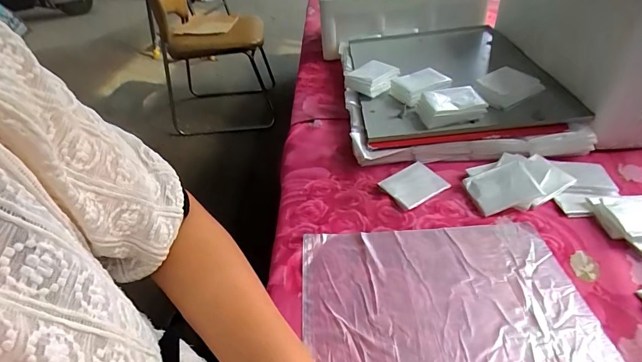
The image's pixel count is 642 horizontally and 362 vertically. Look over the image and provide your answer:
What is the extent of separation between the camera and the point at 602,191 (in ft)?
1.596

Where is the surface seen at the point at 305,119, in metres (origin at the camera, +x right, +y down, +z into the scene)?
(-0.031, -0.121, 0.736)

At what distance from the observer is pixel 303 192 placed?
0.559 metres

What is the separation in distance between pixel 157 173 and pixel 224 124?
1.841 meters

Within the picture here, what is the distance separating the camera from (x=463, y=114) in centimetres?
57.0

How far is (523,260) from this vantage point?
42.8 centimetres

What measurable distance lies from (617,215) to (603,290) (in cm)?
10.5

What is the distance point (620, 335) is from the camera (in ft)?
1.159

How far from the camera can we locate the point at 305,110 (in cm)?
76.4

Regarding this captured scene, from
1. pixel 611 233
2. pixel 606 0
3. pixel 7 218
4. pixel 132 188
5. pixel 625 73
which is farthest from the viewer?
pixel 606 0

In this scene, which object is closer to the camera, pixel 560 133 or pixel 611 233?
pixel 611 233

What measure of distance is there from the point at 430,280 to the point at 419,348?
0.274 ft

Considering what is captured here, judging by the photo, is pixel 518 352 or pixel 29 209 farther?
pixel 518 352

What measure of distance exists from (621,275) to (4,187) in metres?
0.536

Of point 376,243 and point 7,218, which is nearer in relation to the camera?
point 7,218

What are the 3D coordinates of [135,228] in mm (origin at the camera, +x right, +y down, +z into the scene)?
(-131, 34, 262)

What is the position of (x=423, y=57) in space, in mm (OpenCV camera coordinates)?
(266, -319, 955)

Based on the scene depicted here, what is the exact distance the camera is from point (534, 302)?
1.268 ft

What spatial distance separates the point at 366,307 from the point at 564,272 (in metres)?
0.227

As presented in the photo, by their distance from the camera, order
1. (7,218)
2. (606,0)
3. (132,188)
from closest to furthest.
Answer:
(7,218) → (132,188) → (606,0)

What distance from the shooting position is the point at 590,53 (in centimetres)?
58.9

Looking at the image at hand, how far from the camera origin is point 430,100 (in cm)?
58.9

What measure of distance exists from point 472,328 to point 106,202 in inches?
13.59
